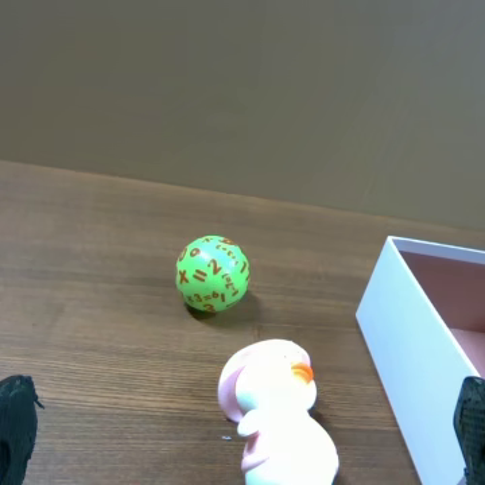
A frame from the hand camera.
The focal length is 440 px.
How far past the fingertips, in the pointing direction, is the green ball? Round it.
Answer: The green ball: 24 centimetres.
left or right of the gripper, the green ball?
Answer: Left.
